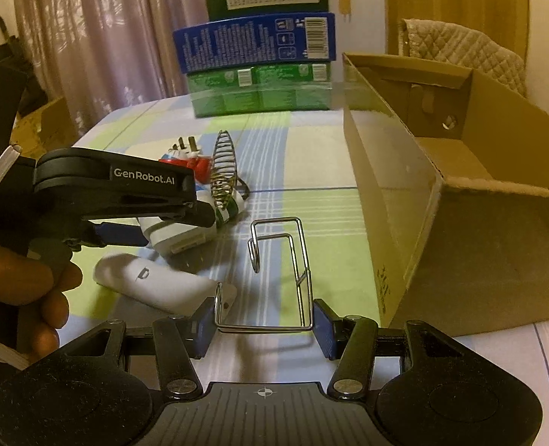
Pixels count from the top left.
Does point (x=271, y=32) fall at a range of less than 22 centimetres from the camera? Return a boolean.
false

Tell me if point (x=229, y=113) is beyond 100 centimetres from the camera. Return a boolean.
false

Is point (x=365, y=201) out past 54 centimetres from the camera? Return a boolean.
false

which one is more distant point (x=274, y=338) or point (x=355, y=335)
Answer in a sentence.
Point (x=274, y=338) is farther.

I'd like to know the distance between point (x=326, y=68) and point (x=365, y=201). A rough figure will do. Tell me briefly.
Approximately 30 centimetres.

please estimate depth for point (x=477, y=168)
A rough figure will do. Answer in a sentence.
It's about 33 centimetres away.

Quick sanity check: point (x=326, y=68) more than 100 centimetres out from the camera? Return a boolean.
false

Measure point (x=274, y=338) to point (x=477, y=168), straight line. A rough figure will do. Tell me briefly.
roughly 36 centimetres

